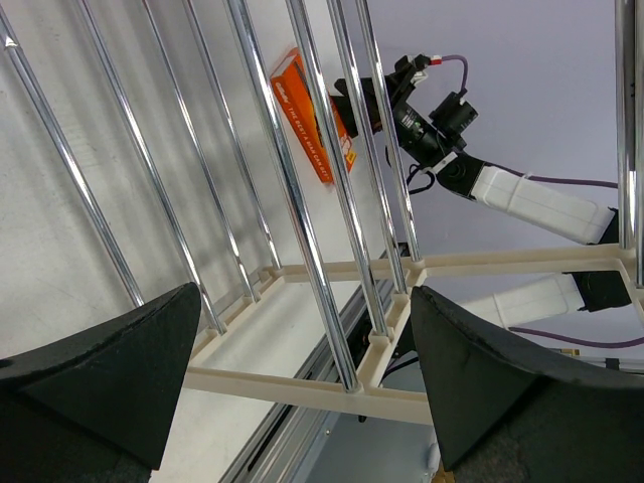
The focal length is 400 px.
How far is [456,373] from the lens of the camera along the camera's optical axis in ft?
0.328

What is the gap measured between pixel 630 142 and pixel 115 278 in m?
0.366

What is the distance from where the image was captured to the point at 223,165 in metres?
0.425

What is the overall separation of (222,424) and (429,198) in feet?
2.118

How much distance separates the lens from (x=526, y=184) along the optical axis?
1.832ft

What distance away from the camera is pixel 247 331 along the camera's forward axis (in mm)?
439

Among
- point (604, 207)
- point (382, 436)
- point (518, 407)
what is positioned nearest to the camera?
point (518, 407)

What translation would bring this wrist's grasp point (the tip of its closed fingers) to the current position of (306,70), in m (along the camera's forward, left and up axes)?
(0.074, 0.003, 0.116)

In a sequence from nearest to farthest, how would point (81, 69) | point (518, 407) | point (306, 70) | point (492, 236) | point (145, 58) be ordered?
point (518, 407), point (306, 70), point (81, 69), point (145, 58), point (492, 236)

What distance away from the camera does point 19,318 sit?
0.822 ft

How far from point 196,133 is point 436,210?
61.2 cm

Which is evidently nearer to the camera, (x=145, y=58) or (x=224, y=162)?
(x=145, y=58)

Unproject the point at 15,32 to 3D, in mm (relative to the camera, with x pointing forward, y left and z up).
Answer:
(261, 203, 142)

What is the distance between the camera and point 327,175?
2.000 ft

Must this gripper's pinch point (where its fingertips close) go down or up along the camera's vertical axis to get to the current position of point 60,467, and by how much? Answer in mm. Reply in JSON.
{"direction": "down", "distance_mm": 24}

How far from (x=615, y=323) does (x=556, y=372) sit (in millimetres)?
936

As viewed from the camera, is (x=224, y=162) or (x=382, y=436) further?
(x=382, y=436)

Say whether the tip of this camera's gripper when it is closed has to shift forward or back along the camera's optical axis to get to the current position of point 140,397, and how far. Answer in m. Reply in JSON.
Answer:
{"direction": "back", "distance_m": 0.049}

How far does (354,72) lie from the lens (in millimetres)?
272

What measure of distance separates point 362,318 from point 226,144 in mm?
388

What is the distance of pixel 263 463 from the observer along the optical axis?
17.56 inches

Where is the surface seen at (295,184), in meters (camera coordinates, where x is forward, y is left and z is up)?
(0.196, 0.012, 0.030)

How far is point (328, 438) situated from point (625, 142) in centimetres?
51.0

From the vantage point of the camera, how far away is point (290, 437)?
0.495 meters

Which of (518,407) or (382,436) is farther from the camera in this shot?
(382,436)

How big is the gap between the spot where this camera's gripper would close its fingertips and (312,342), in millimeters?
424

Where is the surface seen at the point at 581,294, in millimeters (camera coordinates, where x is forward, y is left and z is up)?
(517, -345, -64)
